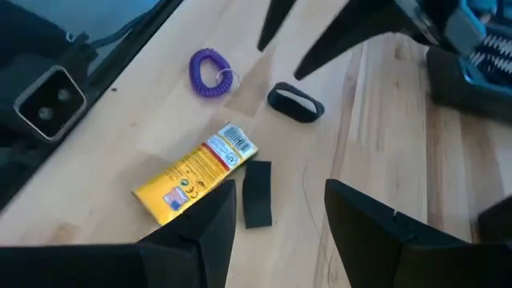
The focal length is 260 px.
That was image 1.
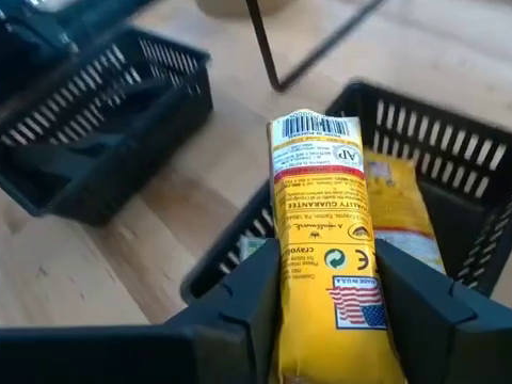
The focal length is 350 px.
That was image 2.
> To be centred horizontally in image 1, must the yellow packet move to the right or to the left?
right
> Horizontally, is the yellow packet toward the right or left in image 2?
right
